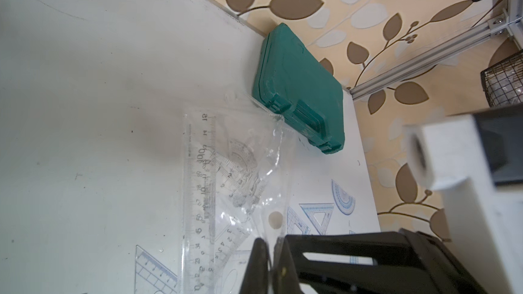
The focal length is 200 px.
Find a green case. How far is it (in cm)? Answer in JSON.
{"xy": [296, 88], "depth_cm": 39.0}
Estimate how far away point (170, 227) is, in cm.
23.3
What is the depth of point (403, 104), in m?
0.669
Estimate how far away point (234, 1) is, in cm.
41.9
